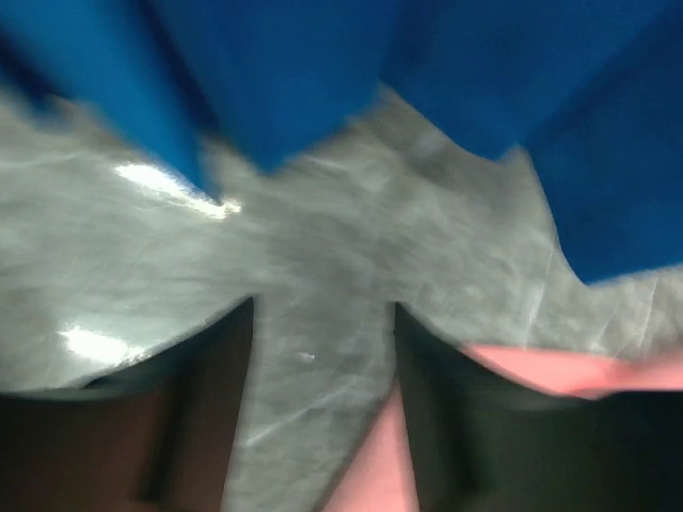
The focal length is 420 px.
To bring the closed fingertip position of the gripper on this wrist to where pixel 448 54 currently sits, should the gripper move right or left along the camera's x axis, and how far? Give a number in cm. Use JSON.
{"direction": "right", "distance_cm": 4.4}

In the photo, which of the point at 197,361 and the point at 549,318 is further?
the point at 549,318

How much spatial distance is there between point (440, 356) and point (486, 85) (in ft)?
0.353

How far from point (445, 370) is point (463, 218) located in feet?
0.680

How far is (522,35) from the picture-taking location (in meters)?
0.122

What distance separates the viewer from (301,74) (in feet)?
0.441

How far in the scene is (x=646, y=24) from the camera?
0.334 ft

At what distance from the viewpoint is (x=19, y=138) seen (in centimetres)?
21.9

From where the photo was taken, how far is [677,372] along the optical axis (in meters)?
0.310

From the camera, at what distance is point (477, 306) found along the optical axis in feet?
0.933

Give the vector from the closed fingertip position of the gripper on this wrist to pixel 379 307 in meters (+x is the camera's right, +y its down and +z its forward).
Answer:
(0.031, 0.014, 0.120)

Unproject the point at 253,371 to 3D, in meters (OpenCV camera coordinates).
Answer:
(-0.053, 0.069, 0.256)

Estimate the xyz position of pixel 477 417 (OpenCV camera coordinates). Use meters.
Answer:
(0.020, 0.023, 0.060)

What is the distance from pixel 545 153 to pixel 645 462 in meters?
0.158

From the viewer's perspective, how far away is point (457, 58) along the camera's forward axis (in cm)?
14.4

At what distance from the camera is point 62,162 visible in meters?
0.225

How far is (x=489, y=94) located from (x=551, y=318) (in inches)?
7.93

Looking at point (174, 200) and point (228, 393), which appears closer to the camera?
point (228, 393)

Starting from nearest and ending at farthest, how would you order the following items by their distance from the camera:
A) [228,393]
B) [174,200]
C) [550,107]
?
[228,393] → [550,107] → [174,200]

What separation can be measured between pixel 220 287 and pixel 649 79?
21.6cm

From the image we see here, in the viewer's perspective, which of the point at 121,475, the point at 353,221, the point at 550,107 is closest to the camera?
the point at 121,475

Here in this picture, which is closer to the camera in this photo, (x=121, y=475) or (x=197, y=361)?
(x=121, y=475)

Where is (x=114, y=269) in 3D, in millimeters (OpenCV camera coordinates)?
(-127, 6, 235)

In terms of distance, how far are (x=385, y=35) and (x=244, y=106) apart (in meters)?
0.053

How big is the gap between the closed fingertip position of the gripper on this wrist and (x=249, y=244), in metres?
0.114

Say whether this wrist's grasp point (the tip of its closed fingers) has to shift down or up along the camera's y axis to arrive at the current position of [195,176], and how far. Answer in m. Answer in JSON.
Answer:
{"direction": "up", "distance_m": 0.051}

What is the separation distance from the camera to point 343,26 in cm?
12.1
